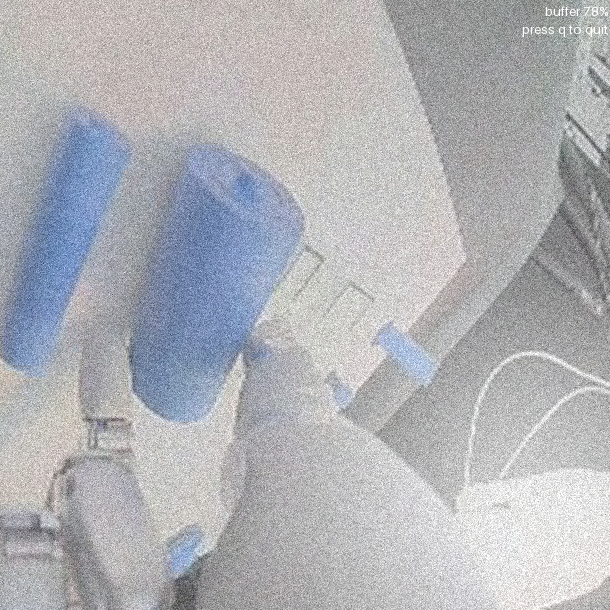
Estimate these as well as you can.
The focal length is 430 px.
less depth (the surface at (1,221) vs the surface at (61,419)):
surface at (1,221)
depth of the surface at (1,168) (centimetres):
7.4
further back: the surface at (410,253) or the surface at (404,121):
surface at (410,253)
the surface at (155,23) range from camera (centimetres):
8.4
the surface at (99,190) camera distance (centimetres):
7.9
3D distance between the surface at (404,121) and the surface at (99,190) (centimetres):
13.3
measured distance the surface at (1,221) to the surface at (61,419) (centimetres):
7.3
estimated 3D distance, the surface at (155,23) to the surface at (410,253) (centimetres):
20.8
